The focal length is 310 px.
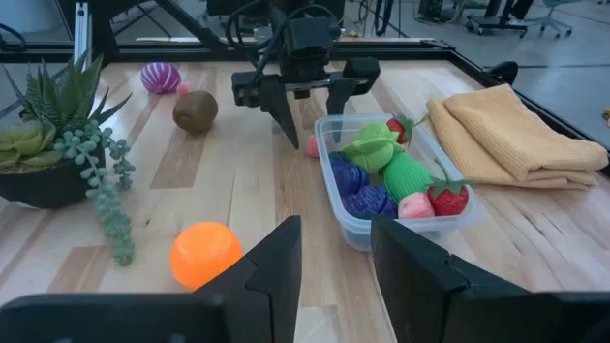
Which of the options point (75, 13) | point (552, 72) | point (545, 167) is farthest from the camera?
point (552, 72)

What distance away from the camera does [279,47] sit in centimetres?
38.6

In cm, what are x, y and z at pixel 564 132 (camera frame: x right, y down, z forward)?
(35.5, -5.4, 42.3)

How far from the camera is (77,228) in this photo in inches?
11.37

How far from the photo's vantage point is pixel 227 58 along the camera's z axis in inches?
25.90

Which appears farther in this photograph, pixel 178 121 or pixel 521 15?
pixel 521 15

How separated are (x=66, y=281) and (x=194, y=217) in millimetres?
107

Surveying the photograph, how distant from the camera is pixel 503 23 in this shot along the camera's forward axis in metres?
3.983

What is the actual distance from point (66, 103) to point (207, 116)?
0.515ft

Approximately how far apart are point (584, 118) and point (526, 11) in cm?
254.3

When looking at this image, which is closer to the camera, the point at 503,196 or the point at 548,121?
the point at 503,196

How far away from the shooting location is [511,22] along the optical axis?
4.094 m

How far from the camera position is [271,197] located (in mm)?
331

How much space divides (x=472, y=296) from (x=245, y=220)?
264 millimetres

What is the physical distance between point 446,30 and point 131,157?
4.818 metres

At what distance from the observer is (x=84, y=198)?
318 mm

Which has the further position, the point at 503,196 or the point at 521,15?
the point at 521,15

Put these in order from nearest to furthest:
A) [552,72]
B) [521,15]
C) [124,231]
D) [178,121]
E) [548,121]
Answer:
[124,231] → [178,121] → [548,121] → [552,72] → [521,15]

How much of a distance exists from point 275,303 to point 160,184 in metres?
0.317

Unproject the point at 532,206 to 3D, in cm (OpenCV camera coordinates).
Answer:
(24.1, 3.8, 32.9)

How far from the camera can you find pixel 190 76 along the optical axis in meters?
0.591

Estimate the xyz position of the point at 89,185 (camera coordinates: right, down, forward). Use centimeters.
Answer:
(-20.9, 1.4, 30.4)

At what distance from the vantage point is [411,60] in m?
0.700
